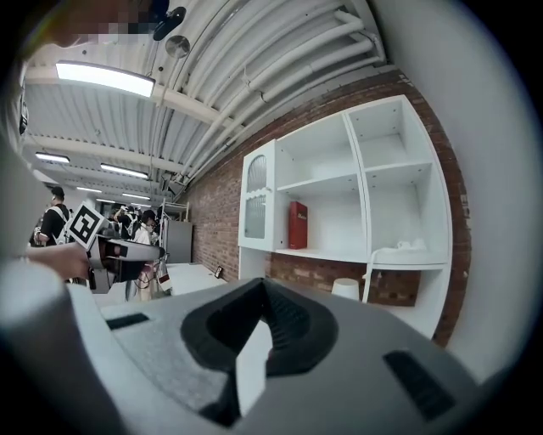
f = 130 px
### What's the camera depth reading for pixel (173, 287)?
101.4 cm

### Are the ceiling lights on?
Yes, they're lit.

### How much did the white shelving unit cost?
Can't tell from the photo.

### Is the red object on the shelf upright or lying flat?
It's upright.

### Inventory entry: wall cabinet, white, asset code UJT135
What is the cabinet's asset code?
The cabinet's asset code is UJT135.

### Check whether the point at (297, 225) lies at a greater depth than pixel (259, 153).
No

